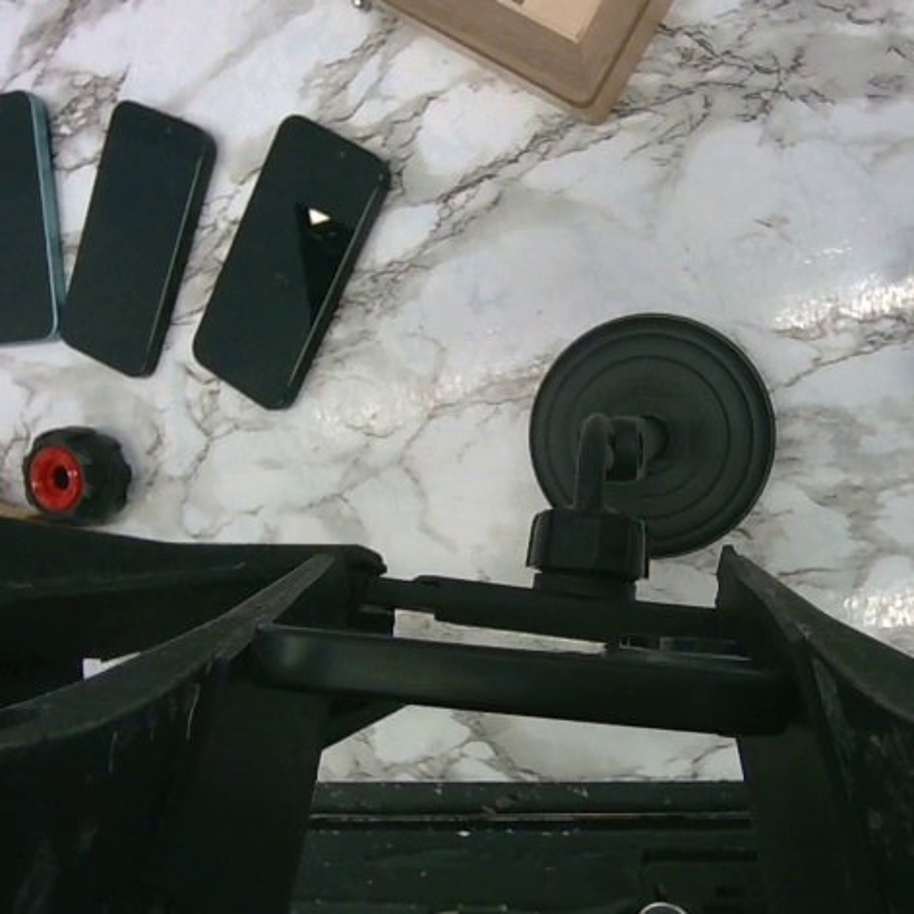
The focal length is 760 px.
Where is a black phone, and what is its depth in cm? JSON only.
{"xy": [318, 192], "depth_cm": 39.4}
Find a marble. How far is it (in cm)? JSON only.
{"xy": [783, 155], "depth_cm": 33.7}
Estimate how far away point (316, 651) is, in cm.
9.9
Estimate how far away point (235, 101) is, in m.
0.415
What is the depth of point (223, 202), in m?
0.421
